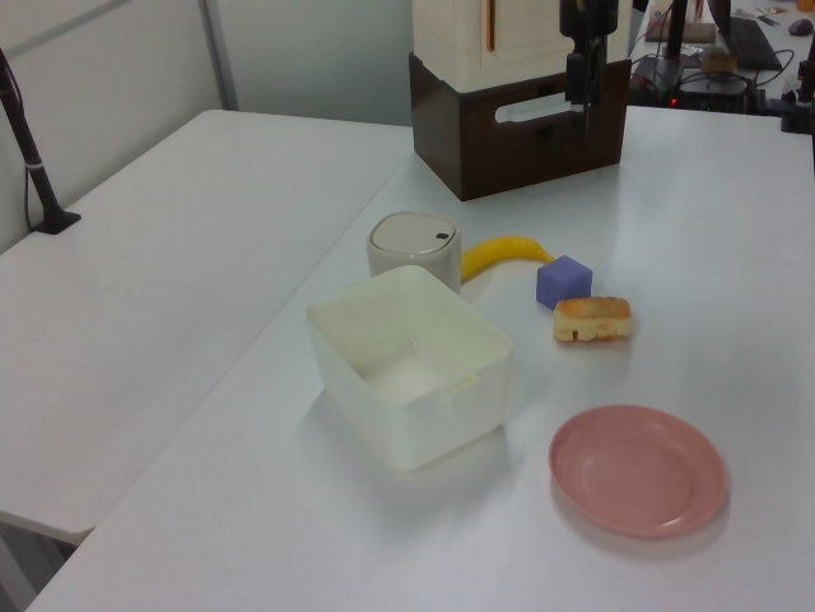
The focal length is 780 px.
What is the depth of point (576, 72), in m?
1.001
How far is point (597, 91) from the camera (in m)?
1.117
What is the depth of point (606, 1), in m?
0.979
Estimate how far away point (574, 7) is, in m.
0.986
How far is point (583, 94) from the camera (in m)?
1.008
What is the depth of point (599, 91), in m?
1.117
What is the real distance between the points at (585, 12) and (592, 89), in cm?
15.3
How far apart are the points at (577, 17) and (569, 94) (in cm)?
9.6
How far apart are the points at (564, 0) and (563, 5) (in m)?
0.009
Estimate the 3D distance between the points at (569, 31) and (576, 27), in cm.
1.1
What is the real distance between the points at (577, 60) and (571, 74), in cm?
1.9
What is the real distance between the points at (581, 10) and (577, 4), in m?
0.010
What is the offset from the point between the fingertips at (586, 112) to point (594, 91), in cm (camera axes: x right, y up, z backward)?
1.6, 3.7, -2.2
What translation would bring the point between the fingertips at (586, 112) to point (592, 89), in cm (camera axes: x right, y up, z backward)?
1.4, 3.8, -2.2
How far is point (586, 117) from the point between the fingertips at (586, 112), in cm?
5.2
